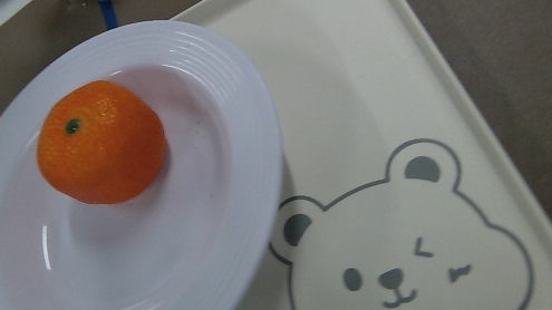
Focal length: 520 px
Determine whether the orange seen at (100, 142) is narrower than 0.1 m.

yes

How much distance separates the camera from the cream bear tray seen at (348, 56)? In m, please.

Estimated at 0.305 m.

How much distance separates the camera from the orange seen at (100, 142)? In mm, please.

It's about 264 mm away.

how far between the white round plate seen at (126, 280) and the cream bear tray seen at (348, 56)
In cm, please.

They're about 18.0 cm apart.

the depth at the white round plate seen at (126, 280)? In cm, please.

Roughly 28.8 cm from the viewpoint.

